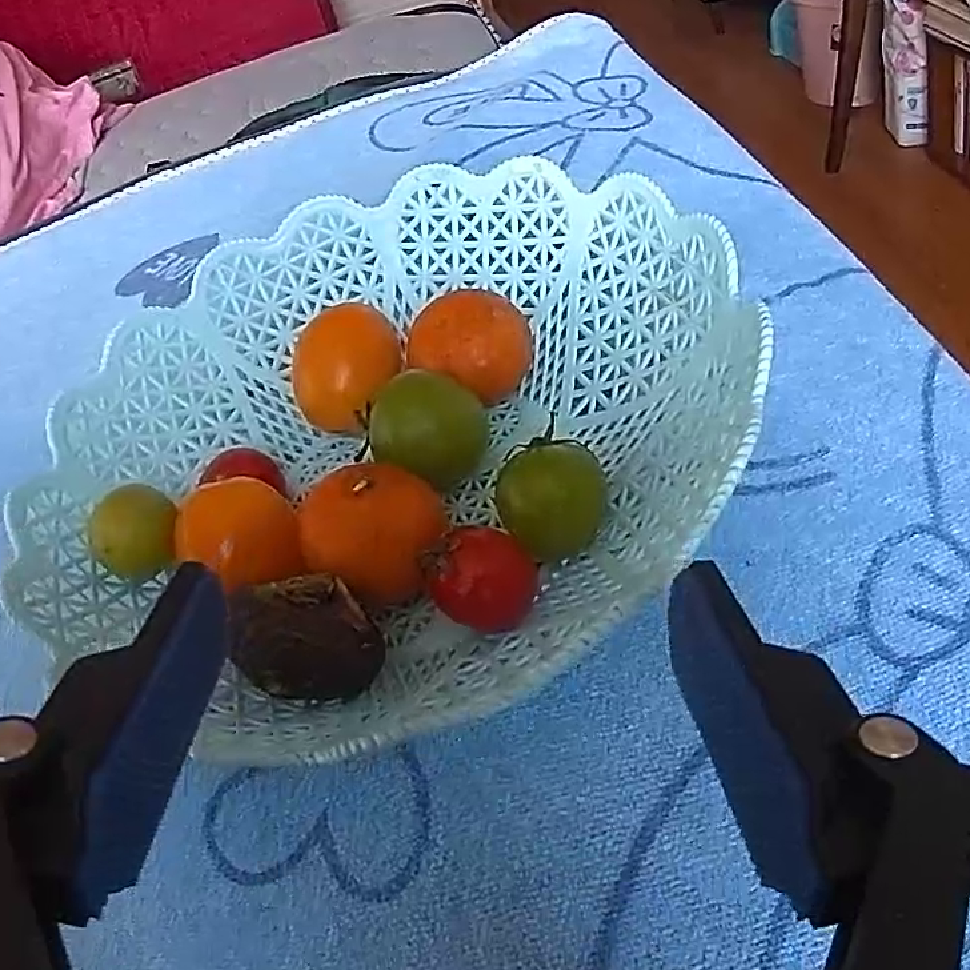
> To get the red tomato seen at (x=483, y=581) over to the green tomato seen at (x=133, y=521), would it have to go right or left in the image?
left
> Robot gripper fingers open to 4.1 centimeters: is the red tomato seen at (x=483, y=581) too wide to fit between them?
no
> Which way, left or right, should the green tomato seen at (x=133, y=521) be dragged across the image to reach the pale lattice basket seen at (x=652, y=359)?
right
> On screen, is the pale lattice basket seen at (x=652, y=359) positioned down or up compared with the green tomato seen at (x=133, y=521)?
up
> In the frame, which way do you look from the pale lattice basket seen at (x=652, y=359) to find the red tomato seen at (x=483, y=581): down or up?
down
